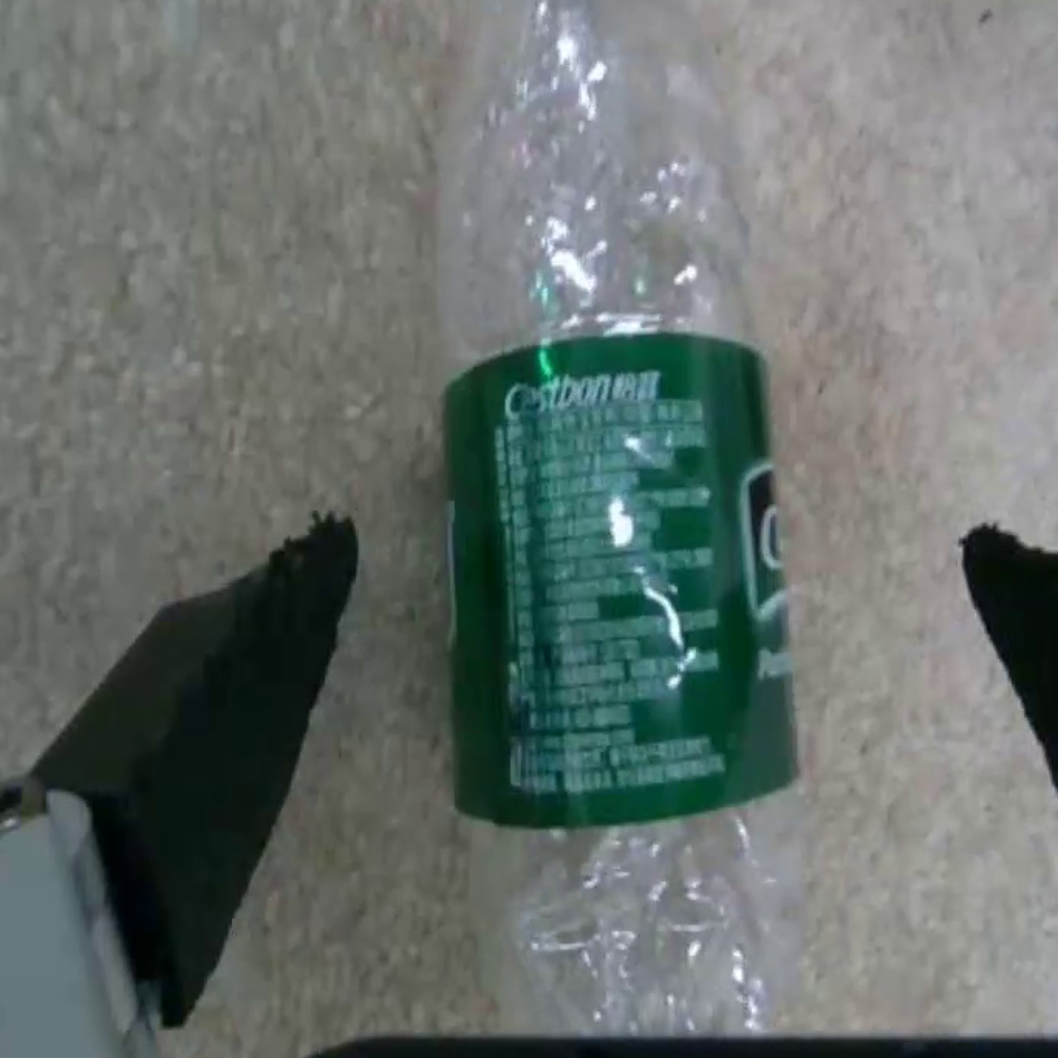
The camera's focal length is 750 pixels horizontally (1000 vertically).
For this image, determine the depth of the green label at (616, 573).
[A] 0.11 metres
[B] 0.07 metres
A
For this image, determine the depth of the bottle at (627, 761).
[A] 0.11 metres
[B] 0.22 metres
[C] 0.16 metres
A
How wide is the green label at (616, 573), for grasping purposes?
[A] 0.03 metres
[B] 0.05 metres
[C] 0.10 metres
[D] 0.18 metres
B
